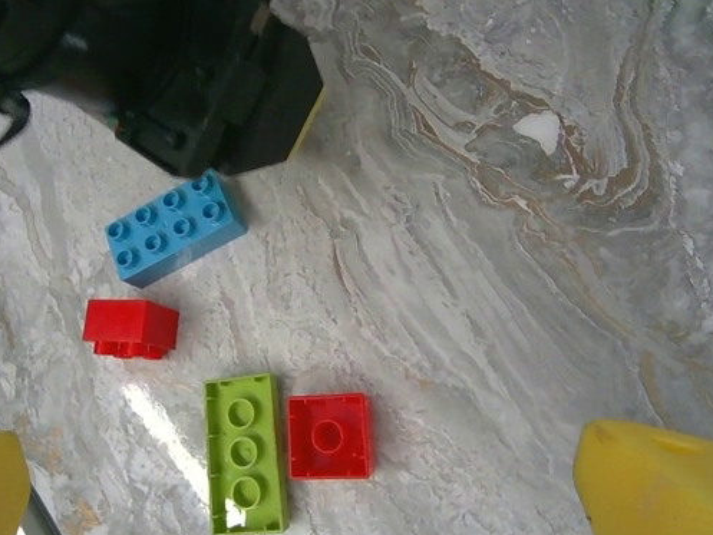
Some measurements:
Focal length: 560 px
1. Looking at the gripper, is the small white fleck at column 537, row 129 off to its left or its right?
Right.
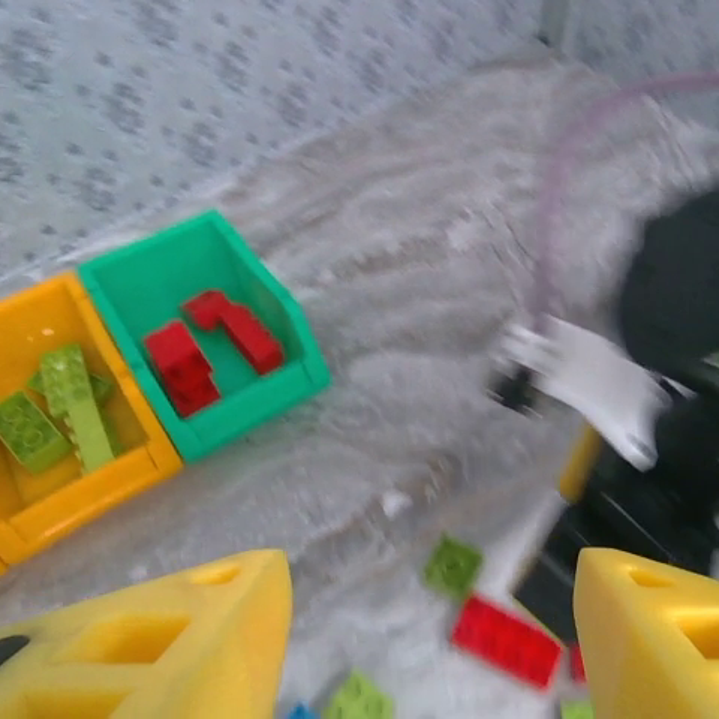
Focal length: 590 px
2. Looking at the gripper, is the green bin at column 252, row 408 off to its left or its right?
Left.
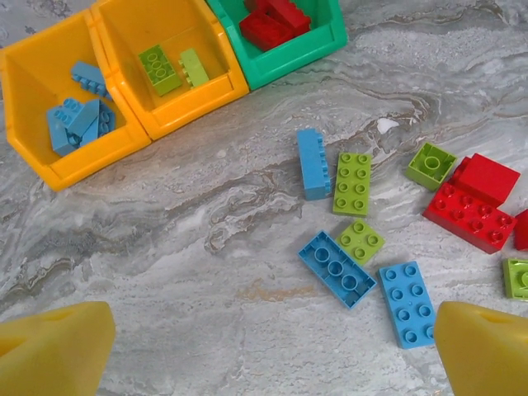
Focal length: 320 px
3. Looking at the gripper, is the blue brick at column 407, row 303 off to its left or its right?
Right.
